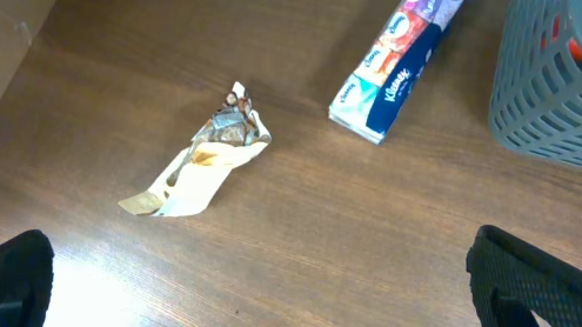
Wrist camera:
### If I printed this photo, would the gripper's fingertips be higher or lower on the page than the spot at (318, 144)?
Lower

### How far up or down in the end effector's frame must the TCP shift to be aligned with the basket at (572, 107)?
Down 4.6 centimetres

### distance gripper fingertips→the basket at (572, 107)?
Approx. 29.1 centimetres

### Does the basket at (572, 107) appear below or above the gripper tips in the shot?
Above

